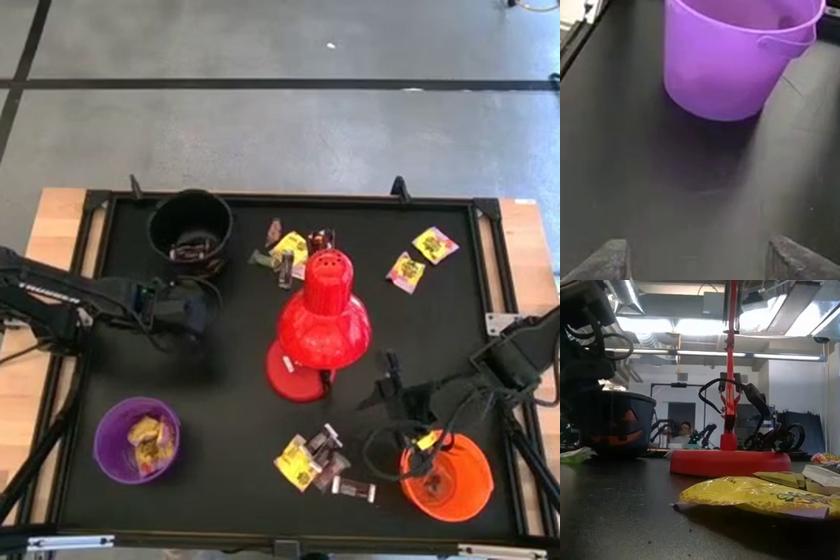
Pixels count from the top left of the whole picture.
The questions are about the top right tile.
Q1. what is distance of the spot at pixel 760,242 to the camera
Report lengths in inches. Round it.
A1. 16 inches

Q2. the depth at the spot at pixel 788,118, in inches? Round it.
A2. 20 inches

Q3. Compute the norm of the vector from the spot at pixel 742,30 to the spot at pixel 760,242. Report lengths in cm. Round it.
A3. 17 centimeters

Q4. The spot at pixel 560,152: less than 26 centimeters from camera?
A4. nope

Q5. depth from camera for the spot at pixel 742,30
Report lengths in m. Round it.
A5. 0.39 meters

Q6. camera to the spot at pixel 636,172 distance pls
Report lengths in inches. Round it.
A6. 17 inches

